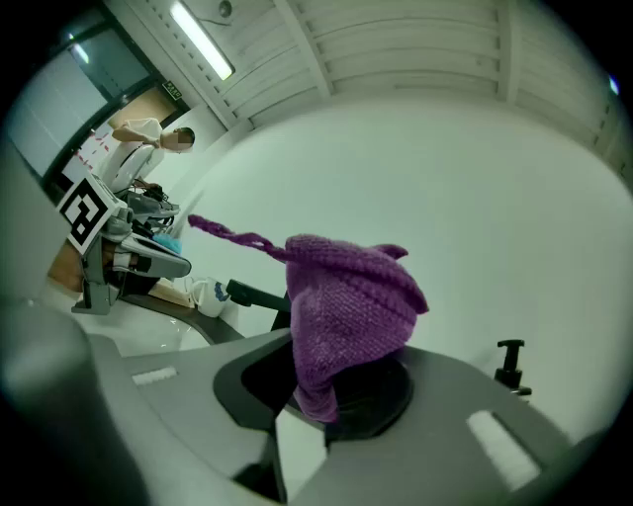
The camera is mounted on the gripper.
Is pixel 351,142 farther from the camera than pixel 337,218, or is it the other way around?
Pixel 351,142
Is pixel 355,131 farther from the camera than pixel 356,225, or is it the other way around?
Pixel 355,131
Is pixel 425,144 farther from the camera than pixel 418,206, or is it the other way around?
Pixel 425,144
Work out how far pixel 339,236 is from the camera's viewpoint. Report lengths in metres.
About 0.339 metres
